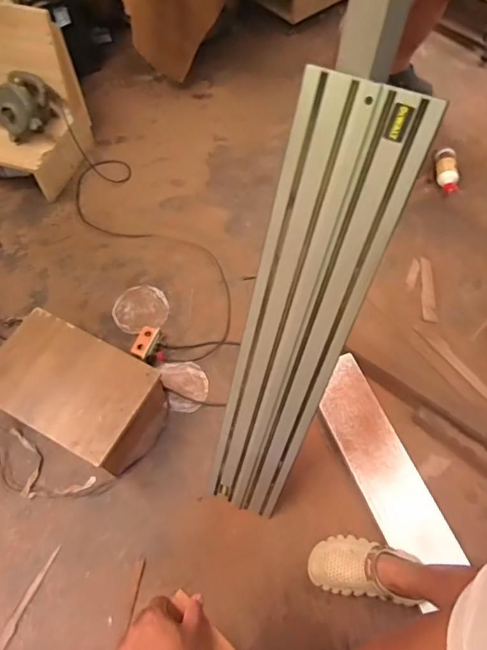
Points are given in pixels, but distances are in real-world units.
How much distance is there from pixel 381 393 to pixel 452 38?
1.853 meters

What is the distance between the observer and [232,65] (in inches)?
87.82

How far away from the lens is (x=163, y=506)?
1176 mm

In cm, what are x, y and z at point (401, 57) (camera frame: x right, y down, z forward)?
(65.6, -111.0, 186.7)

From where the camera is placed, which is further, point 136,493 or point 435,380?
point 435,380

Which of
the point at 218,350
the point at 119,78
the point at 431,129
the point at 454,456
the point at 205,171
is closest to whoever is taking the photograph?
the point at 431,129

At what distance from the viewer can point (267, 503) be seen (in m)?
1.114

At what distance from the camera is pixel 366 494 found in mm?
1163

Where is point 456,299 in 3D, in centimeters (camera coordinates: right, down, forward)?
(69.6, -8.4, 146.3)

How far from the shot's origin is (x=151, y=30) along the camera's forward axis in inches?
67.52

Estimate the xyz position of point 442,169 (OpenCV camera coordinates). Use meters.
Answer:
(0.751, -0.585, 1.692)

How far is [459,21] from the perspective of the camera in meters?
2.083

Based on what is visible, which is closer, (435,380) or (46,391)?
(46,391)

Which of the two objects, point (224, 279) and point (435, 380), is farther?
point (224, 279)

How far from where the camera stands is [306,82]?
0.573m

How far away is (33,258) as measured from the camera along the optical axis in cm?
152.4

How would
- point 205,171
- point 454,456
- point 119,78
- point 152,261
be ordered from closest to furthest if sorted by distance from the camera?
point 454,456, point 152,261, point 205,171, point 119,78

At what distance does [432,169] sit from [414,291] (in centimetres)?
56.7

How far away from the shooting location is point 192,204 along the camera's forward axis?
5.454 ft

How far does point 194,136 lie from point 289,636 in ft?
5.674

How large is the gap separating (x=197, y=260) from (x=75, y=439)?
0.739 m

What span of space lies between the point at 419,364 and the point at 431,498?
1.277 feet

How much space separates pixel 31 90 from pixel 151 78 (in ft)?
1.985
